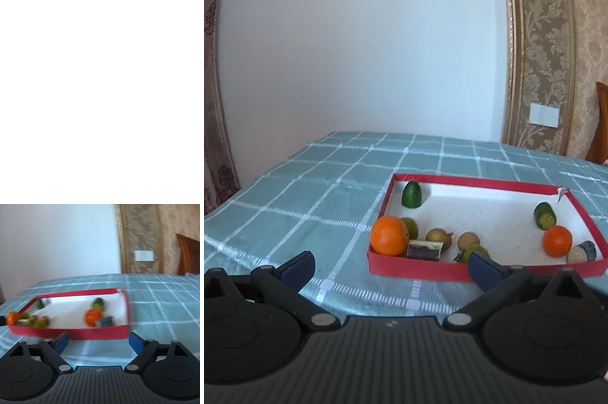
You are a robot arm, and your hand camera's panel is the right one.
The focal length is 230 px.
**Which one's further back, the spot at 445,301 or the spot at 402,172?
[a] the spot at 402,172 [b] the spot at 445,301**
a

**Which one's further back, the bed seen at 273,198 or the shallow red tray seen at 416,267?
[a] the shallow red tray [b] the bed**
b

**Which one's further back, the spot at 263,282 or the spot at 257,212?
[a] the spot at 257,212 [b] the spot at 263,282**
a

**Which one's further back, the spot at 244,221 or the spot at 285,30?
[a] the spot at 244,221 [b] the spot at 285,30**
b

